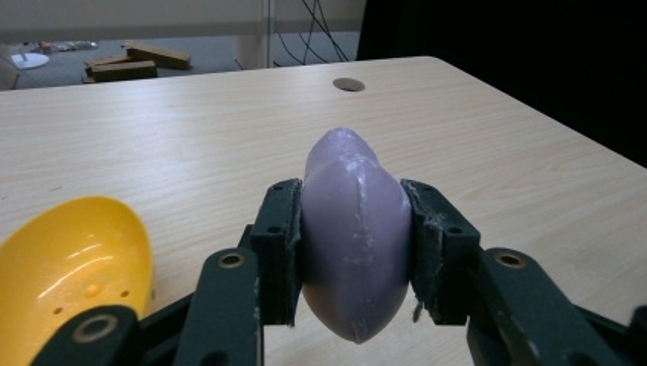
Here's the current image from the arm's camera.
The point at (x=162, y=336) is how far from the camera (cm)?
roughly 6.4 cm
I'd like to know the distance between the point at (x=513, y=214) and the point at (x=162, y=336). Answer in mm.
roughly 345 mm
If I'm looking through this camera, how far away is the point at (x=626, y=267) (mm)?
roughly 291 mm
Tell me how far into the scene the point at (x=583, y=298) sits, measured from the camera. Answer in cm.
roughly 26.0 cm
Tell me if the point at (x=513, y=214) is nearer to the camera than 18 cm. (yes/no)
no
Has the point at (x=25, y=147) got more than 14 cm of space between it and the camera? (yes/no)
yes
